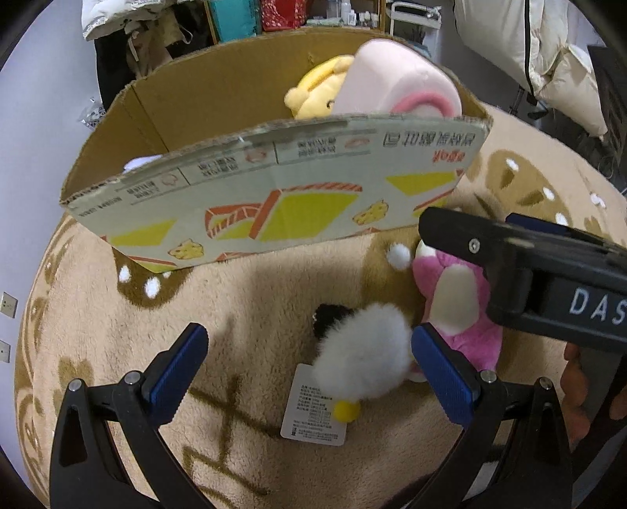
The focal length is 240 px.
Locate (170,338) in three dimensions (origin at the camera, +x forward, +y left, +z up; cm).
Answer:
(15.0, 10.4, -6.1)

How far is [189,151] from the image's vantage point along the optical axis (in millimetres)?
78

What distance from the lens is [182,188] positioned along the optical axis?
0.314 feet

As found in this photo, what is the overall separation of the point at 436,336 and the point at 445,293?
0.05 meters

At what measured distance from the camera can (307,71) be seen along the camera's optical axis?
171 mm

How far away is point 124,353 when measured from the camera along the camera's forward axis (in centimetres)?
14.1

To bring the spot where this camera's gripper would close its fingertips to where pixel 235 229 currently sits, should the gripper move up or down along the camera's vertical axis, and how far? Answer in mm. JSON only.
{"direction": "up", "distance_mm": 50}

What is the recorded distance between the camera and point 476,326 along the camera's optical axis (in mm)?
109

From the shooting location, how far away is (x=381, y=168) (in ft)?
0.37

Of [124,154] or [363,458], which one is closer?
[363,458]

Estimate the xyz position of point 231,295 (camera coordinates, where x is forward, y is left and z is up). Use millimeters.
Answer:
(164, 56, -28)

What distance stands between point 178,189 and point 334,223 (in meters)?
0.10

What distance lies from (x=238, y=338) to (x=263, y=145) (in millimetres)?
122

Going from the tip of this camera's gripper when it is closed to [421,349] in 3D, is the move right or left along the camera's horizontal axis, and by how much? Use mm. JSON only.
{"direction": "right", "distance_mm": 50}

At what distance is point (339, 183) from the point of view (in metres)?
0.12

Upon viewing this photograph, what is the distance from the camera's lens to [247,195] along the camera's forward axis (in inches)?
4.45

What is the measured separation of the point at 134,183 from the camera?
0.08 metres

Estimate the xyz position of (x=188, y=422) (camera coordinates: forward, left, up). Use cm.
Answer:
(12.1, 8.4, -11.6)

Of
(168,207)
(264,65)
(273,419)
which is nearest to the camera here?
(168,207)

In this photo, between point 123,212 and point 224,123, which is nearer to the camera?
point 123,212

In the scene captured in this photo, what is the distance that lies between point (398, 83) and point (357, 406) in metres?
0.17

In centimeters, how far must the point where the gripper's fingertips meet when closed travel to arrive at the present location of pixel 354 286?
4.7

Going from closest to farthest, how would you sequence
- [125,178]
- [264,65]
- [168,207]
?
1. [125,178]
2. [168,207]
3. [264,65]

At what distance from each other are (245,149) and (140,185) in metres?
0.05

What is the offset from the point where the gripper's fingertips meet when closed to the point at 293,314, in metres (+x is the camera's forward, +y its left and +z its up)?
(0.026, 0.011, -0.004)

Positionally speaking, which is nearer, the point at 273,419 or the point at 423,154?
the point at 423,154

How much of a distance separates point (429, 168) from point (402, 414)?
150 mm
